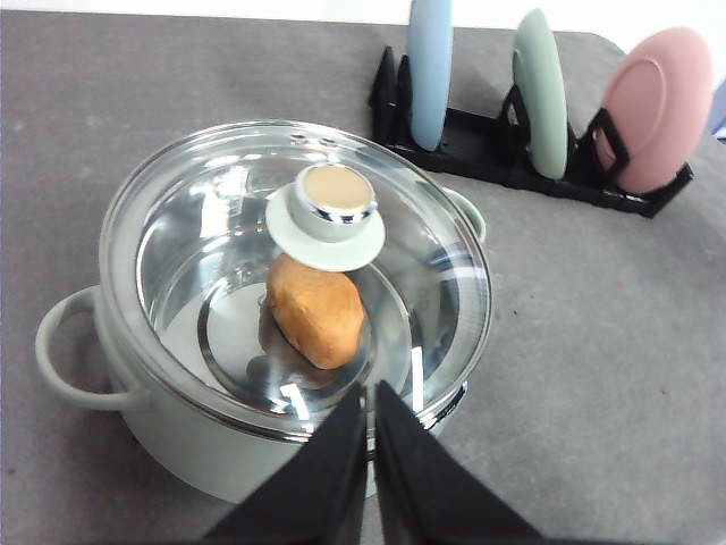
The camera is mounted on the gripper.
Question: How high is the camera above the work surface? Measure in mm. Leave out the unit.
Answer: 393

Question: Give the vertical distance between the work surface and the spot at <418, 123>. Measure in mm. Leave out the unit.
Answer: 73

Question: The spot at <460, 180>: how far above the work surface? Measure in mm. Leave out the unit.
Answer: 0

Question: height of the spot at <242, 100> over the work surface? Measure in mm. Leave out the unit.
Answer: 0

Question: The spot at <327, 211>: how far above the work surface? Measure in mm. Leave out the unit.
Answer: 198

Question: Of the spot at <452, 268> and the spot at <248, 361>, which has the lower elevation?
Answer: spot at <248, 361>

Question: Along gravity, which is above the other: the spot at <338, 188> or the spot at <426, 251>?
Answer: spot at <338, 188>

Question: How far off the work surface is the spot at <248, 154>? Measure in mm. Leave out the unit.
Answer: 136

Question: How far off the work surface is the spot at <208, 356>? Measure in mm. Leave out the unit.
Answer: 43

